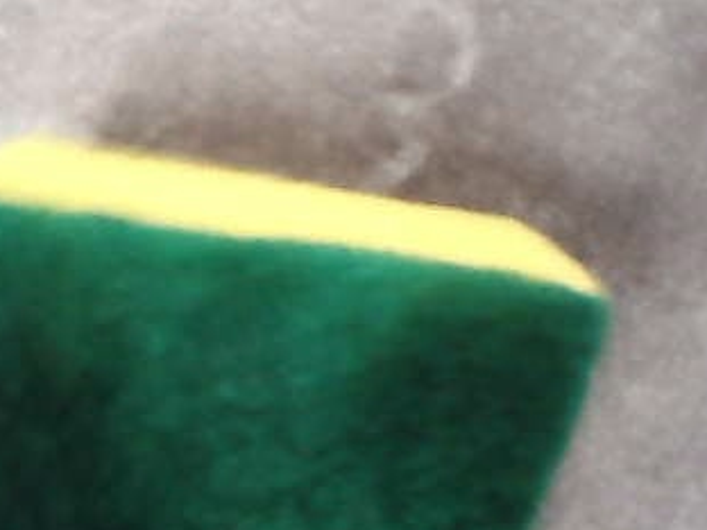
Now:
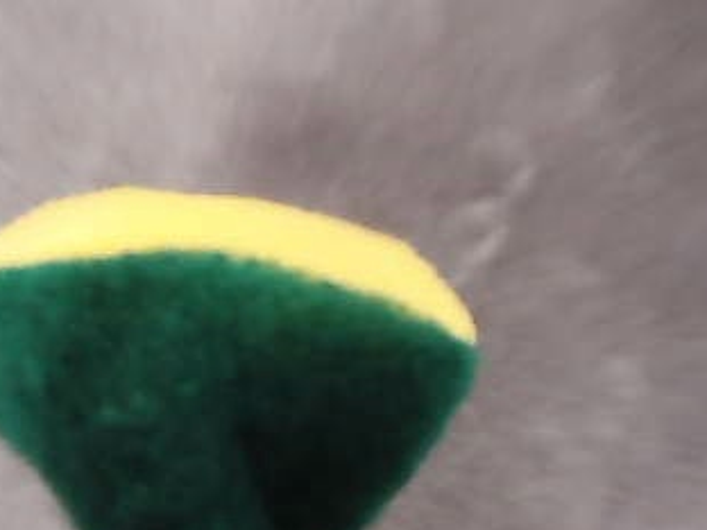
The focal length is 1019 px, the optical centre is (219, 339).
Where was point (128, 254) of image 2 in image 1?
moved
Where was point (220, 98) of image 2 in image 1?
out of view
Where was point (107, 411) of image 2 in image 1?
moved
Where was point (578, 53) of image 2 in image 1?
out of view
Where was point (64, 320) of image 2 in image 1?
moved
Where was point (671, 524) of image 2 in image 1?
out of view
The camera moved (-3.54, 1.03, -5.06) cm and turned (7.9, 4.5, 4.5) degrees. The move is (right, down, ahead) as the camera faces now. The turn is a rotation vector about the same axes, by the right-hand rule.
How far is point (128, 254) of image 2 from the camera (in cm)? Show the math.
Match in image 1: it moved, so can't triangulate
Depth ≈ 9.8 cm
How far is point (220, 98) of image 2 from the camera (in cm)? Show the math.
Match in image 1: out of view, so can't triangulate
Depth ≈ 18.4 cm
